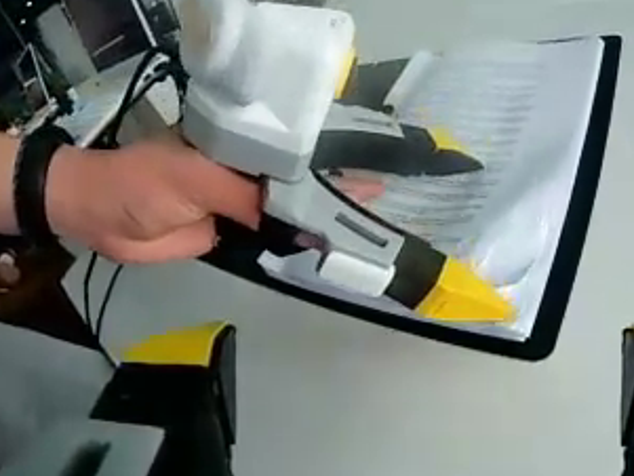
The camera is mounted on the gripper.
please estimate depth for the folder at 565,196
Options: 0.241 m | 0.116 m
0.241 m
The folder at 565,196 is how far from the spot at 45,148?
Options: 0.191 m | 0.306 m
0.306 m
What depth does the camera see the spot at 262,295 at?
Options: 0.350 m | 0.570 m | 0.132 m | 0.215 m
0.350 m
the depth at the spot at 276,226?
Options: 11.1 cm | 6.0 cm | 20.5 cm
20.5 cm
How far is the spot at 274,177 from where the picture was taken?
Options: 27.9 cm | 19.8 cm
19.8 cm
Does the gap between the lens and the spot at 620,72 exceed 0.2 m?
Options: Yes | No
Yes
